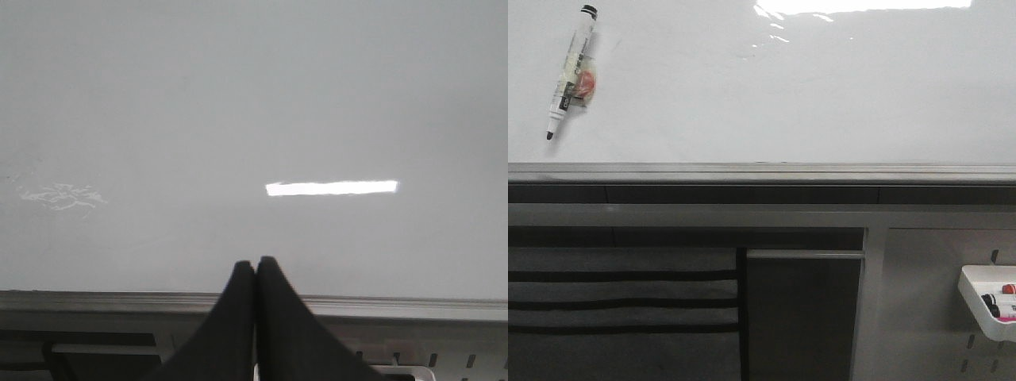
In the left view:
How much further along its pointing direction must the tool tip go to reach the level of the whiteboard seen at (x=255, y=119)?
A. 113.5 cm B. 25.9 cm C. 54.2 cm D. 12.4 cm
B
